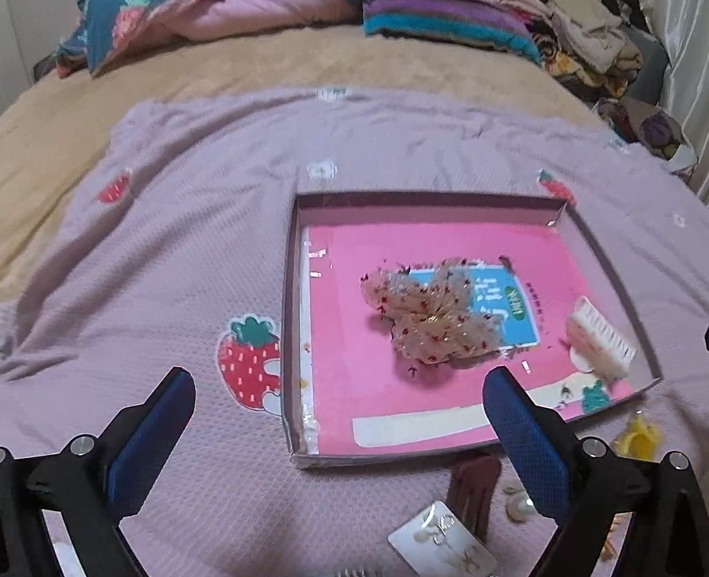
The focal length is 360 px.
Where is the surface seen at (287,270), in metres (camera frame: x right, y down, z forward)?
(-0.049, -0.013, 0.261)

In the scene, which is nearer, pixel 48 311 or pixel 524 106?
pixel 48 311

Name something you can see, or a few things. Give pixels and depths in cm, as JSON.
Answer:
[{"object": "lilac blanket", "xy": [199, 230], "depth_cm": 30.9}, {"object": "pink-floored tray", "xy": [602, 264], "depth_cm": 29.7}]

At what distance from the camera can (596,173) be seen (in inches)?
17.76

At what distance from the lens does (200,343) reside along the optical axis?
0.248 meters

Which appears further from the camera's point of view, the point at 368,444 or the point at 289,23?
the point at 289,23

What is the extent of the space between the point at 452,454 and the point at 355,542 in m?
0.084

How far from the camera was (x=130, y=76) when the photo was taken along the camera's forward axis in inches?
27.60

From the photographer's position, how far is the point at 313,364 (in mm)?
251

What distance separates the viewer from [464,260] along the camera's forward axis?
1.048 feet

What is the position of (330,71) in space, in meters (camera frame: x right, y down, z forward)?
(-0.045, -0.440, 0.628)

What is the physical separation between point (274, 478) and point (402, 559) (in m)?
0.097

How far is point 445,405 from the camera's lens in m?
0.237

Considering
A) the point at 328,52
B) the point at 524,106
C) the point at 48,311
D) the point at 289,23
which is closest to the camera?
the point at 48,311

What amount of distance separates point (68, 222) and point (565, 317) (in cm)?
53.9

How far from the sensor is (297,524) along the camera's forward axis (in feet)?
0.593

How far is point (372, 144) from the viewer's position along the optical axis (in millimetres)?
425

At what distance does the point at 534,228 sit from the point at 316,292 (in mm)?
252
